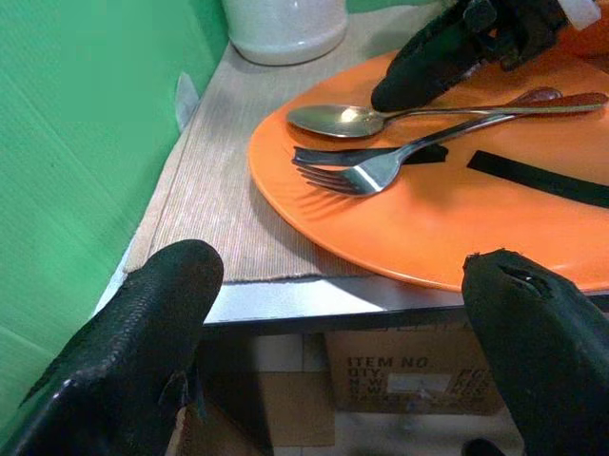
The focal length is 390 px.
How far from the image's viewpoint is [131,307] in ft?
0.219

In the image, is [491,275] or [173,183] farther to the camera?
[173,183]

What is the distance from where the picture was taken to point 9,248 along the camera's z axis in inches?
6.03

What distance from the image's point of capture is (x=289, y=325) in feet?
0.605

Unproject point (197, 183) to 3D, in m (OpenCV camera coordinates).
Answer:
(-0.071, -0.028, 0.243)

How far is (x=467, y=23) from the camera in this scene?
0.185 meters

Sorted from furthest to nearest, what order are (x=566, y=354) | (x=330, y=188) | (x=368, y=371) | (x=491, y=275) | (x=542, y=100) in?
(x=368, y=371)
(x=542, y=100)
(x=330, y=188)
(x=491, y=275)
(x=566, y=354)

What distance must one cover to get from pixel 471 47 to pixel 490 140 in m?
0.062

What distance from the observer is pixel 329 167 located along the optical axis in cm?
23.6

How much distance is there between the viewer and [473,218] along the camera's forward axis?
0.646ft

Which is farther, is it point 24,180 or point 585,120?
point 585,120

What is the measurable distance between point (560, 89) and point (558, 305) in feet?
0.773

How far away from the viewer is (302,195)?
0.704 feet

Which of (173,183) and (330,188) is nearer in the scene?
(330,188)

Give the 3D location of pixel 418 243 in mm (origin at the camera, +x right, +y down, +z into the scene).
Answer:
(53, 8, 188)

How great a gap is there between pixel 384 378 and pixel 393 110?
533mm

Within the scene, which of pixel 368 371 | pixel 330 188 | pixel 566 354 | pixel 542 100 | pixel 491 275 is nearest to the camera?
pixel 566 354

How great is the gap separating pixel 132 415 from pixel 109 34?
22.1cm

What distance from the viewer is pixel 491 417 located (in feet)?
2.391

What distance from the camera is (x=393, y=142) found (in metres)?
0.244

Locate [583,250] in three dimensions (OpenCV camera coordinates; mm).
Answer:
(122, 10, 171)

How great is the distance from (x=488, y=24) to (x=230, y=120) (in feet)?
0.590

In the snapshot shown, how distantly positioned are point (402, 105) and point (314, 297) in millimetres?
133
